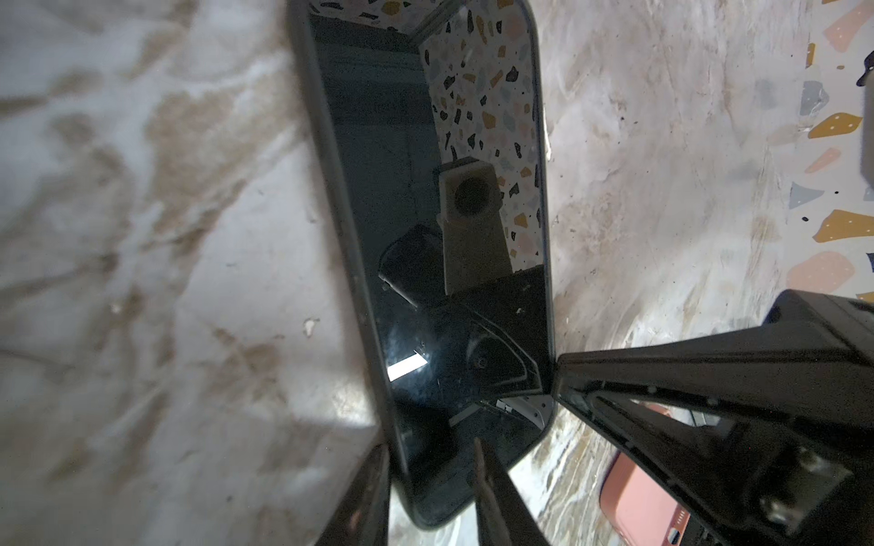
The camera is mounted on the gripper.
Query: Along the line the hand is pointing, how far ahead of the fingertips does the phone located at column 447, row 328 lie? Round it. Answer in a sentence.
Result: The axial distance from the jaws to the phone located at column 447, row 328 is 1 inch.
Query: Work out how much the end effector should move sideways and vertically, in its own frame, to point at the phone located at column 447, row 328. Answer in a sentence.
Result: Aligning the claw with the phone located at column 447, row 328 in the gripper's frame takes 0.007 m right and 0.030 m up.
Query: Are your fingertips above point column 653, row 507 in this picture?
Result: Yes.
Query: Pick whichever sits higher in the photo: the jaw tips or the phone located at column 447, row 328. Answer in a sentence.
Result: In the photo, the phone located at column 447, row 328 appears higher than the jaw tips.
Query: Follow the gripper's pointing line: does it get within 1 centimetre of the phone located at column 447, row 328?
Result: no
